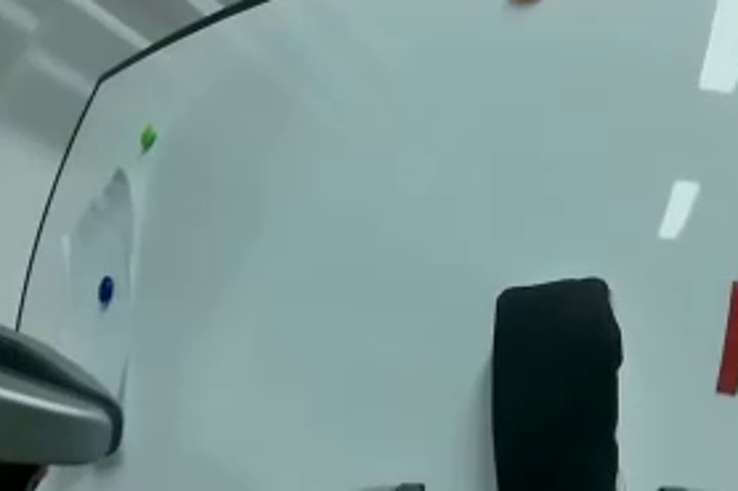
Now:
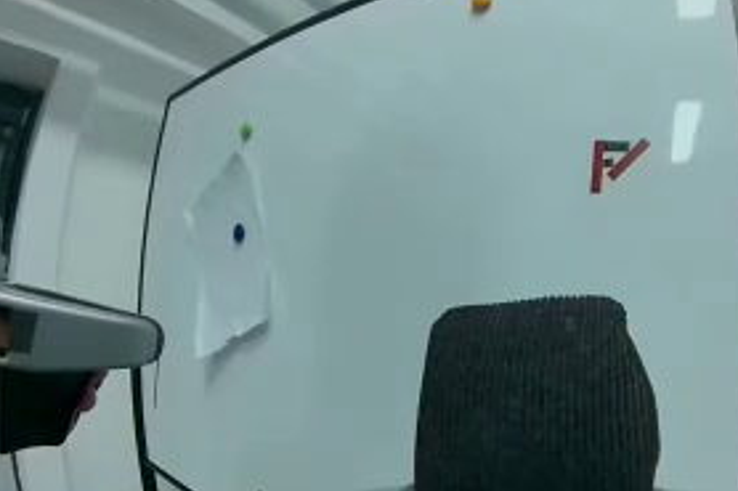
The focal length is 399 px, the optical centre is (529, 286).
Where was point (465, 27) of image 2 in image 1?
[506, 16]
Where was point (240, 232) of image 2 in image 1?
[108, 287]
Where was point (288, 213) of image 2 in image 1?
[162, 281]
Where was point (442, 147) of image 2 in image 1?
[417, 227]
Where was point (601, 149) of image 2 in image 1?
out of view
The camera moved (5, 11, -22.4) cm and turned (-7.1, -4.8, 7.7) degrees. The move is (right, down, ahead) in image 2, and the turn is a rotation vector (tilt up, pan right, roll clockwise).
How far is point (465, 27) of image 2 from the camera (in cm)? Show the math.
Same point in image 1: (506, 16)
Lens distortion: too large to triangulate
Estimated depth: about 46.5 cm
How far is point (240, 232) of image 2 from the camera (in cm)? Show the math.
Same point in image 1: (108, 287)
Lens distortion: too large to triangulate
Estimated depth: about 58.0 cm
